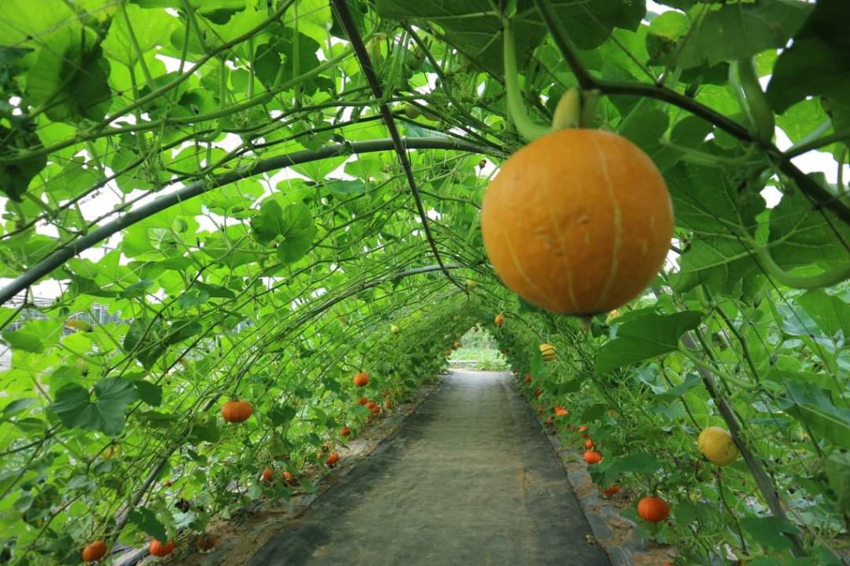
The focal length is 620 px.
Question: Camera-to-large orange pumpkin @ (578, 221) range in cm?
Answer: 50.9 centimeters.

Question: Camera-to-green leaf @ (645, 339) range in cm?
Answer: 102.1 centimeters.

Question: Camera-to-point at (502, 227) range in cm?
Answer: 54.4 centimeters.

Question: Camera-to-point at (846, 478) range in cm?
Answer: 81.2 centimeters.

